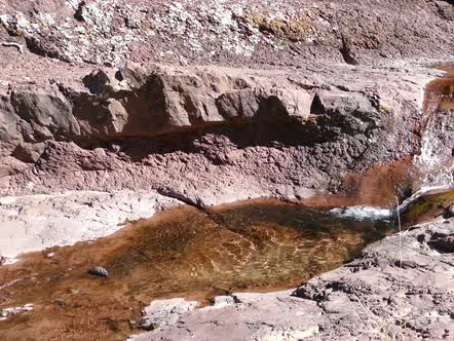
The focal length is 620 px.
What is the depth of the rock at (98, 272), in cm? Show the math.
Endpoints: (88, 269), (108, 274)
Actual span ~ 21.2 cm
Apparent span = sqrt((108 - 88)**2 + (274 - 269)**2) = 21 px
Depth = focal length * actual span / apparent span = 620 * 21.2 / 21 = 625.9 cm
